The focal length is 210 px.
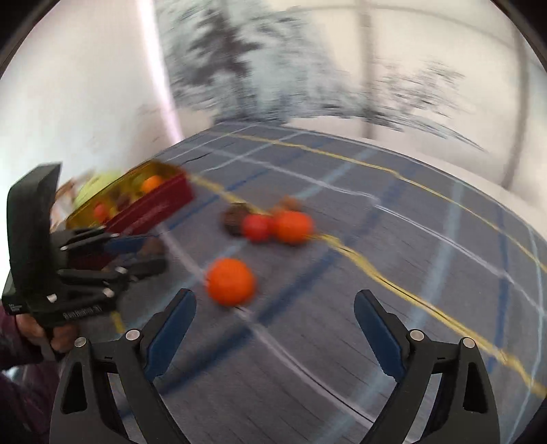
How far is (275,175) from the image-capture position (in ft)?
1.137

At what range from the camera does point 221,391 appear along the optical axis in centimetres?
11.9

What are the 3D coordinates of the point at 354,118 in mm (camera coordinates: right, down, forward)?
(254, -354, 562)

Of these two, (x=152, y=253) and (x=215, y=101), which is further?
(x=215, y=101)

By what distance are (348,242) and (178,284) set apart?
0.184 meters

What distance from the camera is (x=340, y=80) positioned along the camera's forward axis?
501 mm

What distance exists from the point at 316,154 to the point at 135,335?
414 millimetres

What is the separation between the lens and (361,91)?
1.614ft

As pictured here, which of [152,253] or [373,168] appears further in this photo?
[373,168]

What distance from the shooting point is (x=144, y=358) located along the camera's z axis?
0.054m

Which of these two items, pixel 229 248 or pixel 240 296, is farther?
pixel 229 248

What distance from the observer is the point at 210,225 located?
10.45 inches

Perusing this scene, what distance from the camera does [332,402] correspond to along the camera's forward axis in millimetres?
107

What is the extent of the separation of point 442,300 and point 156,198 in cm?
36.8

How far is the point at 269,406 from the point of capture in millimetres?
110

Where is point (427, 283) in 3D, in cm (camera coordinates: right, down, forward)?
(15.0, 5.1, 16.2)

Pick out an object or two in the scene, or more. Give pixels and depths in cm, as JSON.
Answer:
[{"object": "orange", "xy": [231, 281], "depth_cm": 16.2}]

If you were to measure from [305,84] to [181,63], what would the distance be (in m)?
0.636
